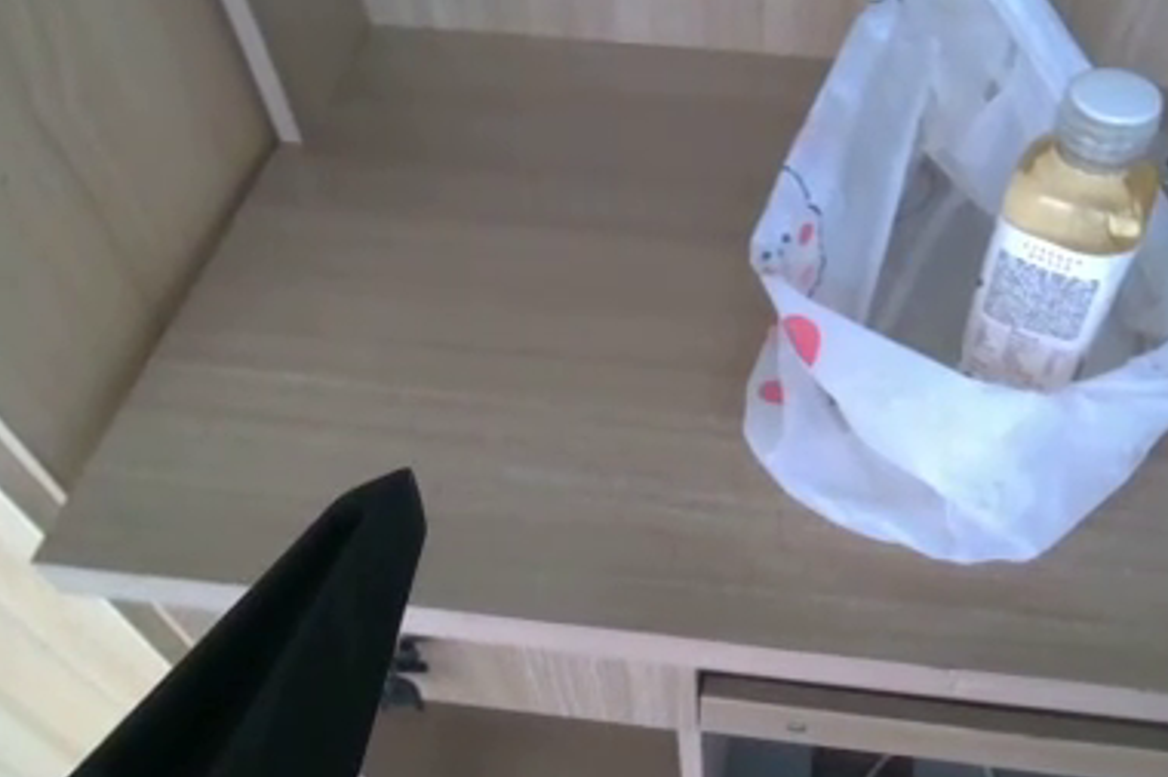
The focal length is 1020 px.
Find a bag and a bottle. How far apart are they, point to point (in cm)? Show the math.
Bag: at (957, 465), depth: about 43.1 cm
Bottle: at (1080, 195), depth: about 41.5 cm
Difference in the image plane: about 11.9 cm
Depth difference = 43.1 - 41.5 = 1.6 cm
Total distance = sqrt(difference in the image plane^2 + depth difference^2) = sqrt(11.9^2 + 1.6^2) = 12.0 cm
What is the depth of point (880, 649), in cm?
45.5
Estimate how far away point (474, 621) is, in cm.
46.2
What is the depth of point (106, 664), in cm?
67.2
